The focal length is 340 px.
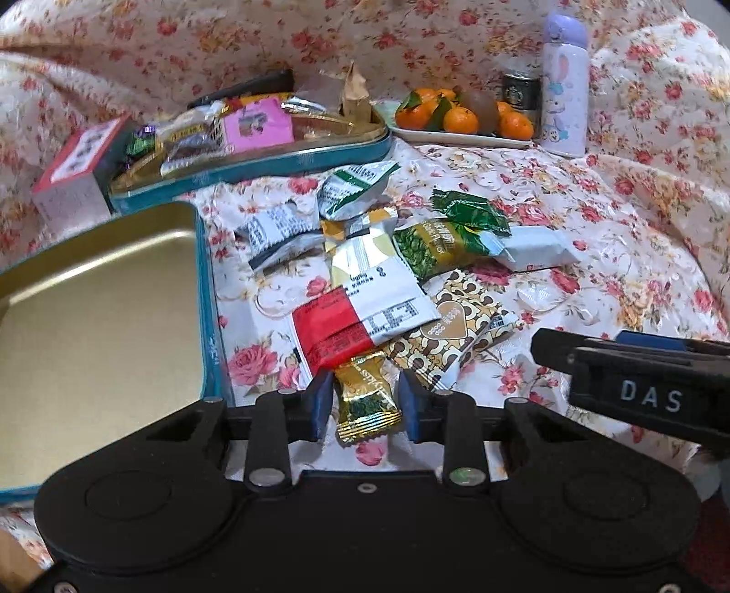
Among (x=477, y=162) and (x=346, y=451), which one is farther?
(x=477, y=162)

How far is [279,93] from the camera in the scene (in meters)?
0.33

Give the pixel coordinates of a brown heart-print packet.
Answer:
(452, 333)

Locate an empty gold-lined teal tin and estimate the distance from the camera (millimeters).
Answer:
(91, 319), 190 millimeters

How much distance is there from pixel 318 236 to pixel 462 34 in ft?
1.20

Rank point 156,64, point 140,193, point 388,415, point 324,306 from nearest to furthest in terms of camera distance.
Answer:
point 388,415 < point 324,306 < point 140,193 < point 156,64

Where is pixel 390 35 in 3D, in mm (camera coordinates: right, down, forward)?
(28, -337, 343)

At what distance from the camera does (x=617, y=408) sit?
0.09 metres

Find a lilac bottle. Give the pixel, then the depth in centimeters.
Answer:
(564, 82), 30.4 centimeters

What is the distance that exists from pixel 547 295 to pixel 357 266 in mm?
128

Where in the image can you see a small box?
(78,174)

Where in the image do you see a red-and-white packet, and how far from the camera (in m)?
(356, 324), 0.173 m

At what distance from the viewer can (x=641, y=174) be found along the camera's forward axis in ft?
0.86

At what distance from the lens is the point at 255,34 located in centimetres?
31.0

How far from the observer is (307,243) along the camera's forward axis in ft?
0.73

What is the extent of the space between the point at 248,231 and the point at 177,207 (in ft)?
0.23

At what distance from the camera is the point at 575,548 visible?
35 mm

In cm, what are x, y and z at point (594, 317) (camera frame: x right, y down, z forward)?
(15.4, 1.4, 19.5)

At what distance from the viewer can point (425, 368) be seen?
6.49 inches

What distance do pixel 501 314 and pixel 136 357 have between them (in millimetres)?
223

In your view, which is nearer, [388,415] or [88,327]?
[388,415]

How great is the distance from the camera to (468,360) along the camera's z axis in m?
0.18

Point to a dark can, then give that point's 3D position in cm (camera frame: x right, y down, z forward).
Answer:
(520, 91), at (20.7, -27.9, 36.8)
